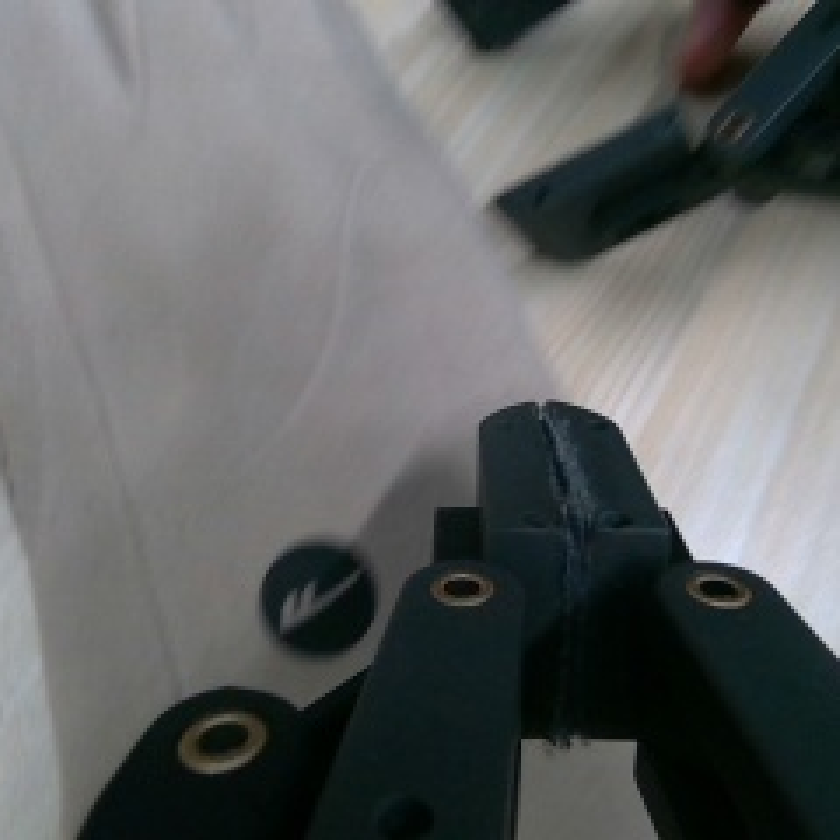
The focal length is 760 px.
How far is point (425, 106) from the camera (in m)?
0.191
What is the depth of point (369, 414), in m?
0.144
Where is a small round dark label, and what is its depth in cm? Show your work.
Location: (320, 603)
Endpoints: (264, 598), (372, 598)
Span in the image = 372 − 264 = 108 px
Physical span ≈ 1.6 cm
Distance from the camera = focal length × physical span / span in the image = 760 × 1.6 / 108 = 11.3 cm
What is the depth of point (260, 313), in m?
0.152
